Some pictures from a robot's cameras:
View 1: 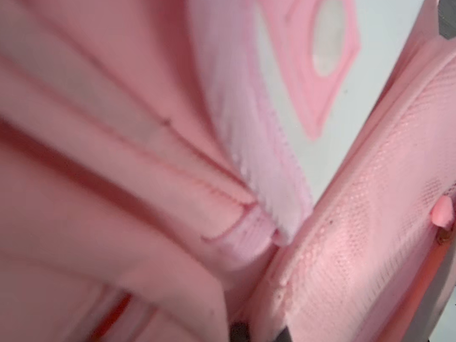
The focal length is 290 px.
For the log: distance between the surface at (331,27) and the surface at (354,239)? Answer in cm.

approximately 6.9 centimeters

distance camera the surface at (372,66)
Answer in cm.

approximately 7.1 centimeters

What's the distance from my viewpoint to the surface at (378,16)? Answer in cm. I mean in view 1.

approximately 6.5 centimeters

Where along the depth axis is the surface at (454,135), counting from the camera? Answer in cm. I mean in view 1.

approximately 11.8 centimeters

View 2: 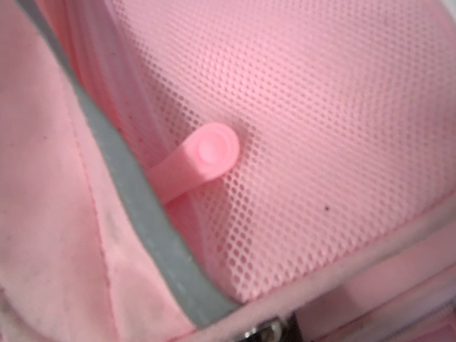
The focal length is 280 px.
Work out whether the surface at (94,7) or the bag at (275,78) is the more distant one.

the surface at (94,7)

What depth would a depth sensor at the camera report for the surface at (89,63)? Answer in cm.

approximately 9.3 centimeters

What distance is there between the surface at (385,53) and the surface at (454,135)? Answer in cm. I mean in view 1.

approximately 7.6 centimeters

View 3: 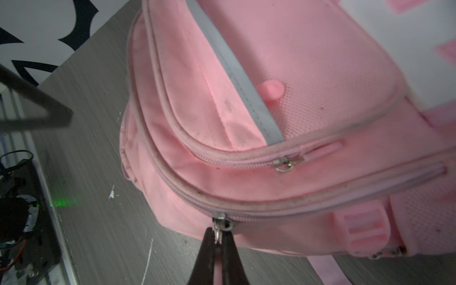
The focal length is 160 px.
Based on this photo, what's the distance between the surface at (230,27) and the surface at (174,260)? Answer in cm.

approximately 25.7 centimeters

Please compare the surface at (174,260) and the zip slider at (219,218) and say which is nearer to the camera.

the zip slider at (219,218)

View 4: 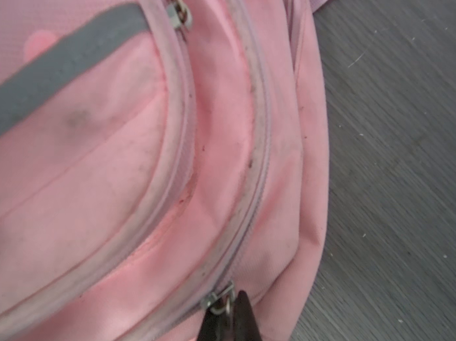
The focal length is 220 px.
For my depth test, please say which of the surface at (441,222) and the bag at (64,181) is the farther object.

the surface at (441,222)

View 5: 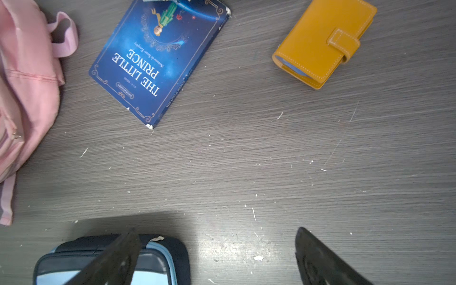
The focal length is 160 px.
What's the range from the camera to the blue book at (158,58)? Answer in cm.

approximately 25.4 centimeters

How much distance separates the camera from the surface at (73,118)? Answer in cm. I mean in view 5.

approximately 29.9 centimeters

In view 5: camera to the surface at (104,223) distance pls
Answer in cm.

approximately 27.7 centimeters

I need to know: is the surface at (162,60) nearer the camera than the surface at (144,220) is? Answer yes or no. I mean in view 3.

yes

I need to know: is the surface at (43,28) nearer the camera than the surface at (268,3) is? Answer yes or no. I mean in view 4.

yes

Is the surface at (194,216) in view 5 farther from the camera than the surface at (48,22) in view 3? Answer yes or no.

no

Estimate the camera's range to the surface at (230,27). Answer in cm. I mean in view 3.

approximately 12.5 centimeters

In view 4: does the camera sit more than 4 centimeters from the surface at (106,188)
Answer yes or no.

yes

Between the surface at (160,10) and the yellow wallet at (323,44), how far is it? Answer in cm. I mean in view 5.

approximately 24.4 centimeters

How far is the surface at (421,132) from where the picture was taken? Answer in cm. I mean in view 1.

approximately 10.1 centimeters

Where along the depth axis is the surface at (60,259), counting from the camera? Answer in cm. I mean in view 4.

approximately 6.6 centimeters

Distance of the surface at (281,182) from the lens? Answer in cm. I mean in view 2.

approximately 7.4 centimeters

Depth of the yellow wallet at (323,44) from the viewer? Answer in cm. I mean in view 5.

approximately 20.1 centimeters

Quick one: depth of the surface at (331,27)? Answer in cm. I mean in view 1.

approximately 5.8 centimeters

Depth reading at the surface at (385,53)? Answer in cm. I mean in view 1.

approximately 7.3 centimeters

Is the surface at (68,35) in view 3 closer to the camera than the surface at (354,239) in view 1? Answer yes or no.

no

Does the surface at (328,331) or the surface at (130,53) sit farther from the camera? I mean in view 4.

the surface at (328,331)

